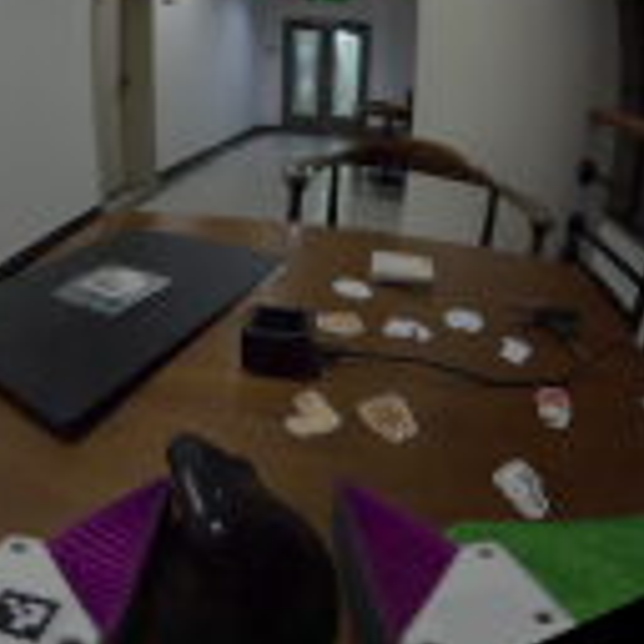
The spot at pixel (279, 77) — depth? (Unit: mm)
The camera is 5874 millimetres from the spot at pixel (279, 77).

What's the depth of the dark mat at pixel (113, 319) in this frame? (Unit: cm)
The depth is 32.6 centimetres.

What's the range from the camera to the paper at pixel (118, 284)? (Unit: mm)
376 millimetres or so.

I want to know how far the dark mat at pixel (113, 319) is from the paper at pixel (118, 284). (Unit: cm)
About 6.4 centimetres, straight-line.

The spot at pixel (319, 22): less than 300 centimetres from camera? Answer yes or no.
no

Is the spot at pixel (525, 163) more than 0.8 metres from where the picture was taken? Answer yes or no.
yes

